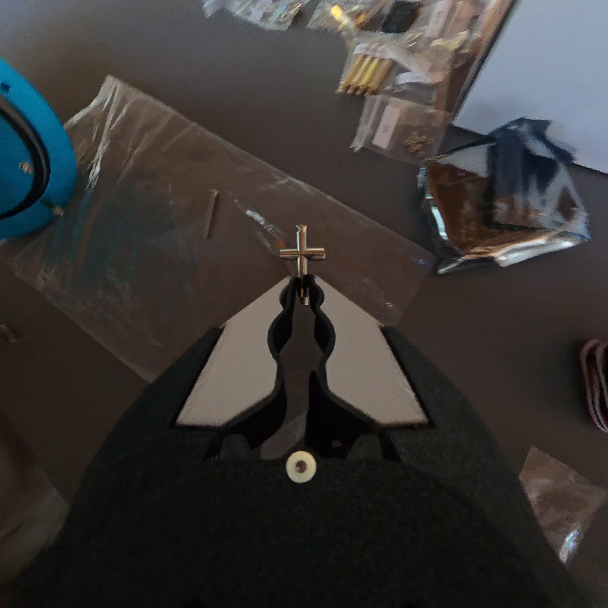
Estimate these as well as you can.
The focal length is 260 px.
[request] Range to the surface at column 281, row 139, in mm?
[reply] The camera is 194 mm from the surface at column 281, row 139.
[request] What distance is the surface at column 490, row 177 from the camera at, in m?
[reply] Depth: 0.151 m.
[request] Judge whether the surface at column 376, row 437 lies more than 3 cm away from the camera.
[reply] yes
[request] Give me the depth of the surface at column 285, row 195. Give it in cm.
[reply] About 18.5 cm from the camera.
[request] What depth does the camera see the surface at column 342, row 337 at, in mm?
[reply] The depth is 90 mm.
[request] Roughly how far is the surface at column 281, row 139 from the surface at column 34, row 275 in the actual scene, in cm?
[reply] About 21.5 cm, straight-line.
